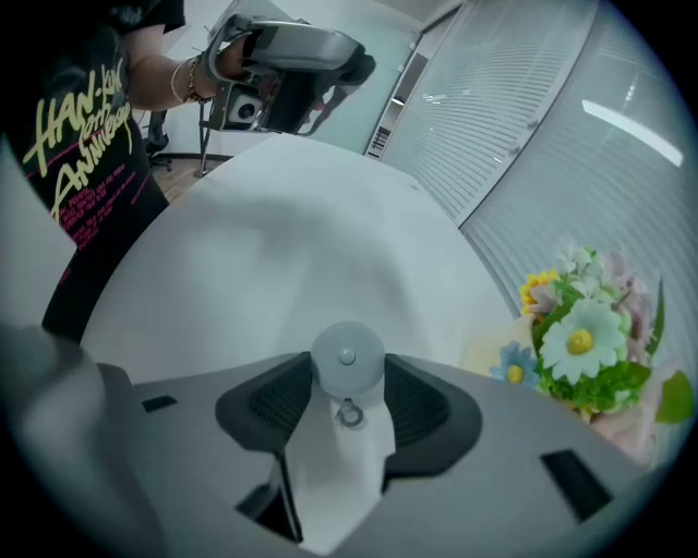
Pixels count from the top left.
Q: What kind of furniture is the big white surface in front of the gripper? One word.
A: Table
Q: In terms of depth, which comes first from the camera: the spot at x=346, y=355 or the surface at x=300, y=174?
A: The spot at x=346, y=355.
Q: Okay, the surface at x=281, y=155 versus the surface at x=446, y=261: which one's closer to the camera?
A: The surface at x=446, y=261.
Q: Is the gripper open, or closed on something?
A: It's closed on a round, pale grey object held between the two black fingertips.
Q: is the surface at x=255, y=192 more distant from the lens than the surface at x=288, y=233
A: Yes.
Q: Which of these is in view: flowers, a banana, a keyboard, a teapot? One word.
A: Flowers
